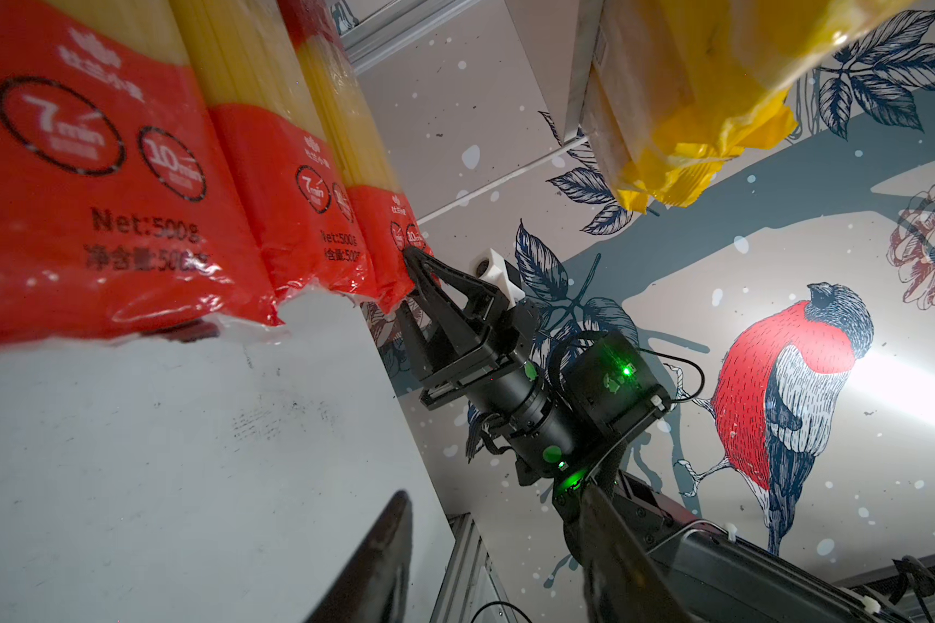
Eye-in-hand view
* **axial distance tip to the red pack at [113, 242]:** 21 millimetres.
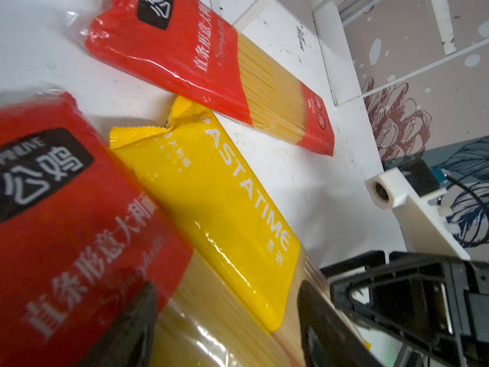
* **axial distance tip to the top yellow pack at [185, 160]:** 67 millimetres.
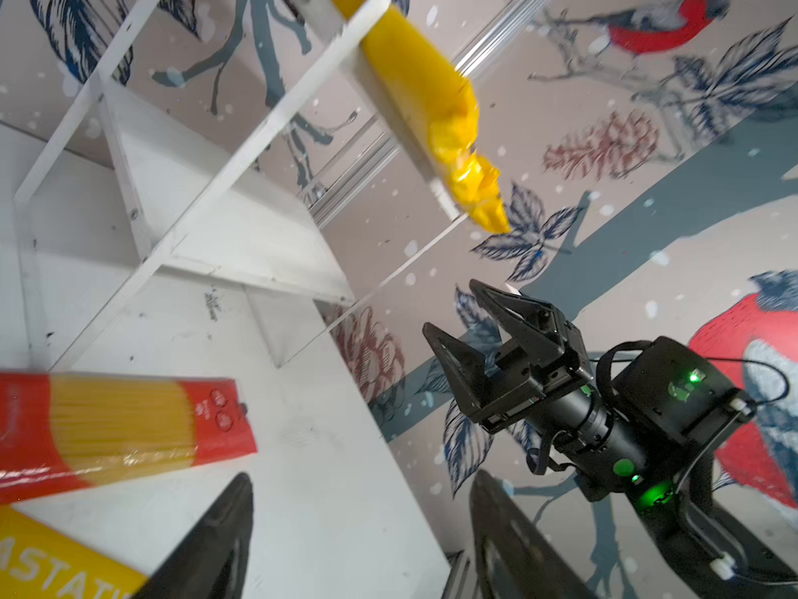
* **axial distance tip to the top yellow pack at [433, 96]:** 121 millimetres.
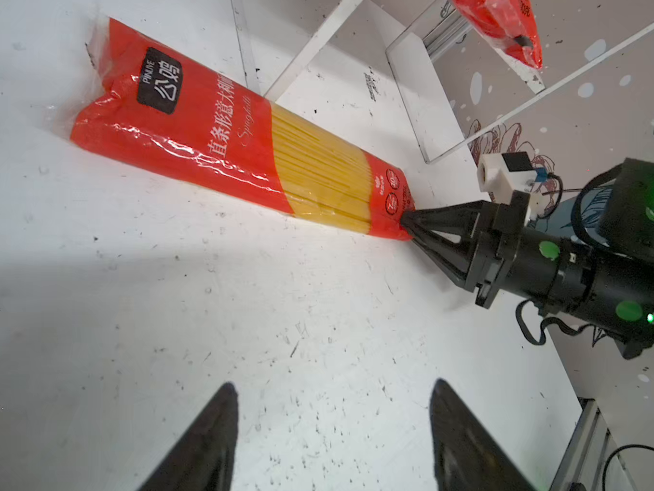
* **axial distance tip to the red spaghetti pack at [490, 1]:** 119 millimetres.
